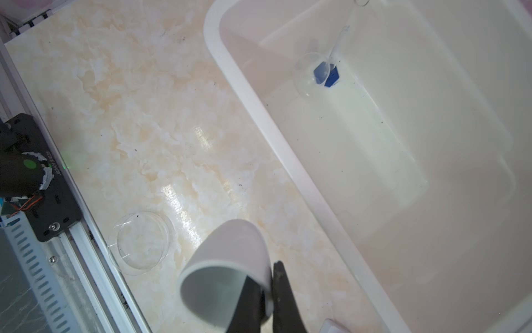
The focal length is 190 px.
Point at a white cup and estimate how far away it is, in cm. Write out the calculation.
Position in the image: (231, 255)
Endpoints: (178, 277), (271, 271)
Size in the image = sqrt((271 - 178)^2 + (277 - 271)^2) = 93 px
Physical size: about 4.1 cm
Depth = focal length * physical size / size in the image = 190 * 4.1 / 93 = 8.4 cm
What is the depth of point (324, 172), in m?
0.31
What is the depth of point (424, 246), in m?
0.22
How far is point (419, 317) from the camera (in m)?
0.16
